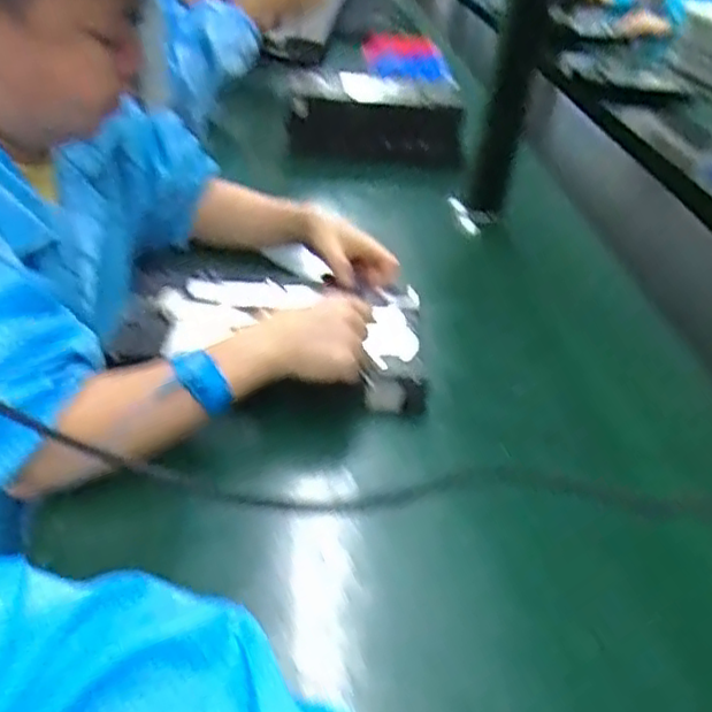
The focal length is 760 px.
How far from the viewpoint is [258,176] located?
3.643 feet

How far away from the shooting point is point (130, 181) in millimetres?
669

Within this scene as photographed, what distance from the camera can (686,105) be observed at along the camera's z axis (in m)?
1.993

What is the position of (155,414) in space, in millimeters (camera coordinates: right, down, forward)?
(-126, 37, 478)

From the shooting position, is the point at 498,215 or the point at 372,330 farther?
the point at 498,215

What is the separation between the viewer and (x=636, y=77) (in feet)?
6.418

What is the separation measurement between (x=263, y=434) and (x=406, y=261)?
434 millimetres

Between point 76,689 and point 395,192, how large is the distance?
2.729 ft

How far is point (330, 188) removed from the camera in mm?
1021

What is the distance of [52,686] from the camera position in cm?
27.9

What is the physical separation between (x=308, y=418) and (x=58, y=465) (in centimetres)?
17.4

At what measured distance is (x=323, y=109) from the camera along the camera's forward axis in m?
1.053

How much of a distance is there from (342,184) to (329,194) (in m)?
0.043

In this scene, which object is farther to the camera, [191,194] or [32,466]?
[191,194]

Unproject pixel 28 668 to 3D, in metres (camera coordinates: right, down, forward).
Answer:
(-0.122, 0.116, 0.282)

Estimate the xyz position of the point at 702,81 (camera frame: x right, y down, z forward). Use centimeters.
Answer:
(89.5, -71.1, 196.0)

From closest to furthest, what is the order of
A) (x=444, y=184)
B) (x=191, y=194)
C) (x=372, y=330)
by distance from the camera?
(x=372, y=330) < (x=191, y=194) < (x=444, y=184)

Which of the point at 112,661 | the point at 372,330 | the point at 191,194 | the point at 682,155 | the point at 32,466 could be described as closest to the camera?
the point at 112,661

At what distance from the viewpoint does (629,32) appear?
2.221 meters

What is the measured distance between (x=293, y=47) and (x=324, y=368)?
100.9cm

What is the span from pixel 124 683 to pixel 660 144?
2135mm

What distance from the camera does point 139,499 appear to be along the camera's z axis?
482mm

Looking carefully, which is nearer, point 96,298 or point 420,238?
point 96,298
